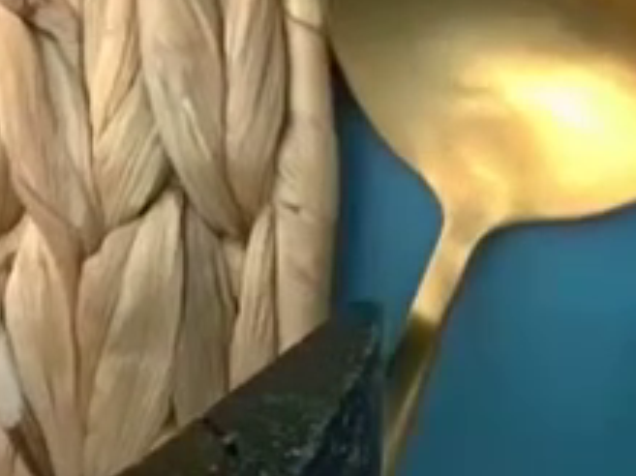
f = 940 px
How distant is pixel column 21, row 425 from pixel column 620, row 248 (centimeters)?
7.5 cm.

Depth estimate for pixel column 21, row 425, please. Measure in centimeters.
12.0 cm.

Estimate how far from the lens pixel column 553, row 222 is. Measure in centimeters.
10.7 cm.

